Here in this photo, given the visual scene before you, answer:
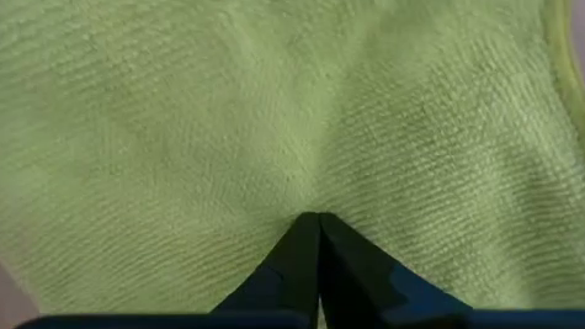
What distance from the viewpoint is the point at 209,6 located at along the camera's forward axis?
0.358 ft

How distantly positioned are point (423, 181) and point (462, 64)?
1.37 inches

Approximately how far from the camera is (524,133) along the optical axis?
0.385ft

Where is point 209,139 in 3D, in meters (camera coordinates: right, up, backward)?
(-0.024, 0.007, -0.118)

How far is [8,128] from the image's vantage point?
4.53 inches

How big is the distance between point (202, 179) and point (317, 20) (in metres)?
0.057

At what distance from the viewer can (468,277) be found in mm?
124

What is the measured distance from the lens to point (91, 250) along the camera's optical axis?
4.82 inches

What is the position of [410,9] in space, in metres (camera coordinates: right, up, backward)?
(0.033, 0.044, -0.113)

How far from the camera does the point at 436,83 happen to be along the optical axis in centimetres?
11.4

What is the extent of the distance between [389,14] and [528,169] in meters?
0.061

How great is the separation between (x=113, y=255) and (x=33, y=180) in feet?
0.109

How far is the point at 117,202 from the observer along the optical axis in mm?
121

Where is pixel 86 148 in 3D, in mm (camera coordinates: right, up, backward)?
(-62, 5, -118)

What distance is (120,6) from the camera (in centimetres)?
10.8

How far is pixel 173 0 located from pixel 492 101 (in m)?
0.094

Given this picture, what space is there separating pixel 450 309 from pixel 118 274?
101 millimetres

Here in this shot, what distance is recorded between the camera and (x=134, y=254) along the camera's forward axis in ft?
0.402
